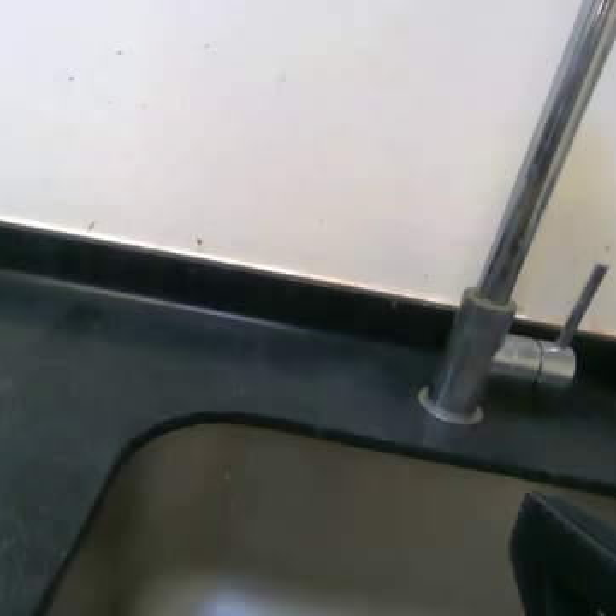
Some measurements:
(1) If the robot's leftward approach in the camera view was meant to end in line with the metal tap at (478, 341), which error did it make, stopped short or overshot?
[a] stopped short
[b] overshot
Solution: b
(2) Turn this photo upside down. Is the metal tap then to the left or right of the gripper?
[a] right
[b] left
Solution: b
